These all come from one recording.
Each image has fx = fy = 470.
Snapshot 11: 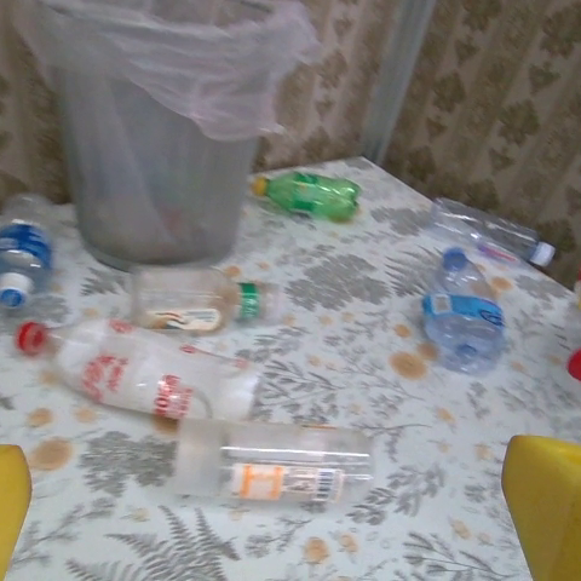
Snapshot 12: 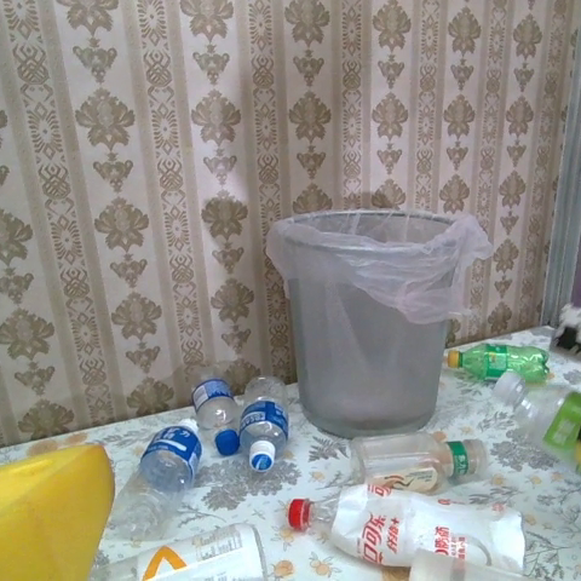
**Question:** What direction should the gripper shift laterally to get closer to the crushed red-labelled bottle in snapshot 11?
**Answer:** left

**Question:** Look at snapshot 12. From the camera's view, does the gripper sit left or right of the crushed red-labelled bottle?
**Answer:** left

